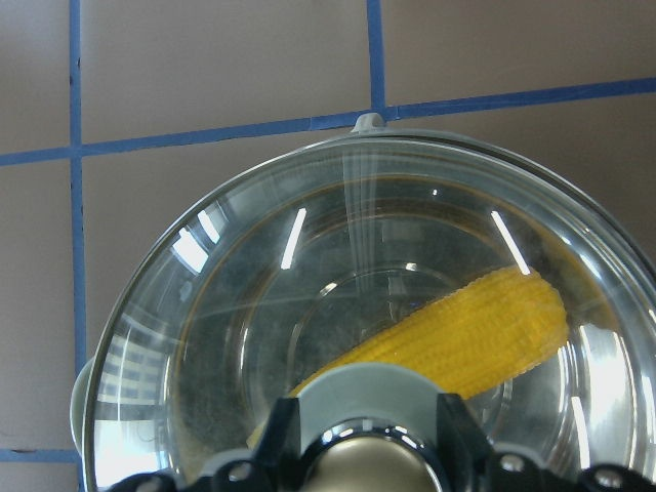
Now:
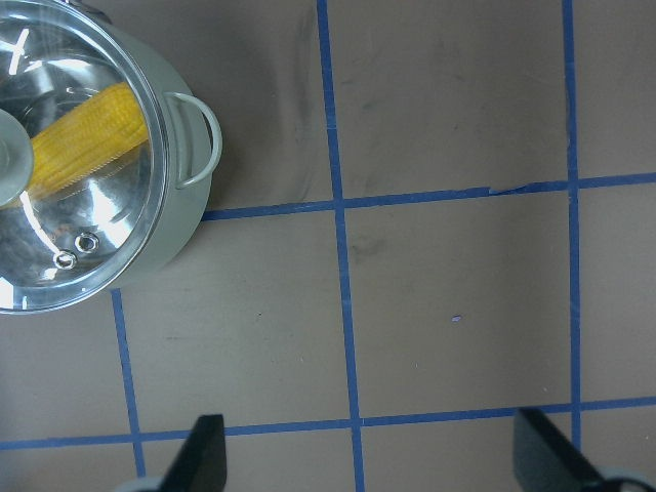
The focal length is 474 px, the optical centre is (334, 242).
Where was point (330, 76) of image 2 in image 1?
out of view
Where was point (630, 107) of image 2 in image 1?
out of view
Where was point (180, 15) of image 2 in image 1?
[538, 154]
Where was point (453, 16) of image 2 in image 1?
out of view
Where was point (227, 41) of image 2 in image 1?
[610, 190]
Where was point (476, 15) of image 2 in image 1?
out of view
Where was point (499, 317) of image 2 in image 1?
out of view
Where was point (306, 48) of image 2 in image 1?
out of view
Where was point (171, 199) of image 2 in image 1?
out of view
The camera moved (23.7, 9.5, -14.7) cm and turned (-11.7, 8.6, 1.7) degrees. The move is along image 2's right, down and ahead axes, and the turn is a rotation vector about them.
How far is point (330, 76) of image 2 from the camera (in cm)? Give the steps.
Match in image 1: out of view, so can't triangulate
Depth by eye ≈ 46.9 cm
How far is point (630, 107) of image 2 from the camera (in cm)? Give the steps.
Match in image 1: out of view, so can't triangulate
Depth by eye ≈ 46.6 cm
